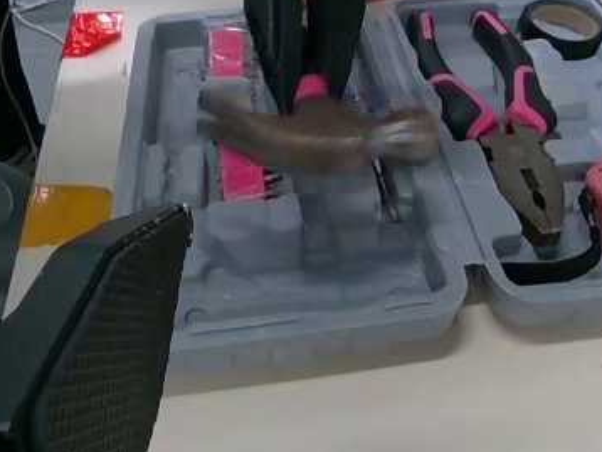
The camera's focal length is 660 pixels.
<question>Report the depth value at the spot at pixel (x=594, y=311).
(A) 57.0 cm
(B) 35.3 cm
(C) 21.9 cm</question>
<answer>C</answer>
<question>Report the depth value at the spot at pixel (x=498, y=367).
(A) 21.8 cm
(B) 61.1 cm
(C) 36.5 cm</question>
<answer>A</answer>
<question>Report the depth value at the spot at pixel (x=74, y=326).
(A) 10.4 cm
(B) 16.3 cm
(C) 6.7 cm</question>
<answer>C</answer>
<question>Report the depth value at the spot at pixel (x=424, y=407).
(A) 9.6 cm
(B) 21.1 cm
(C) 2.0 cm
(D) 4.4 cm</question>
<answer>B</answer>
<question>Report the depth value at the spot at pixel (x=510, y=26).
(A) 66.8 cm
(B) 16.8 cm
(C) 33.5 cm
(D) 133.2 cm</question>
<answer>C</answer>
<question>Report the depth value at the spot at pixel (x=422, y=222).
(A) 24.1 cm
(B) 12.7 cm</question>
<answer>A</answer>
